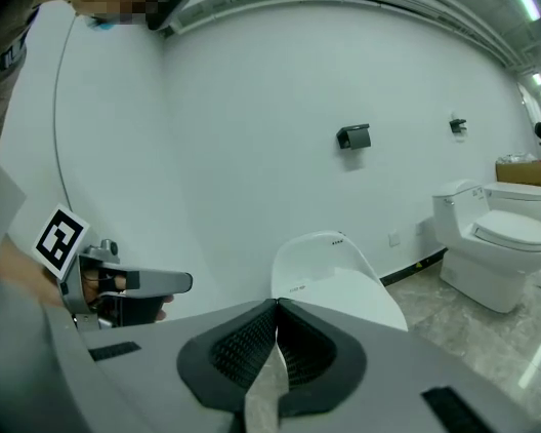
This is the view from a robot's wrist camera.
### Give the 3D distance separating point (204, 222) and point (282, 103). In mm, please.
Just about 897 mm.

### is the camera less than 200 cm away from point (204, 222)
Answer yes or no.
yes

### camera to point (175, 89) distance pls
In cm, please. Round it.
It's 88 cm away.

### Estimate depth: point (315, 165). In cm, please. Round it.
Around 85 cm.

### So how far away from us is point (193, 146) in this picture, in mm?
I'd say 923 mm.

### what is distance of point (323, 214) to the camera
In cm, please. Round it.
It's 88 cm away.

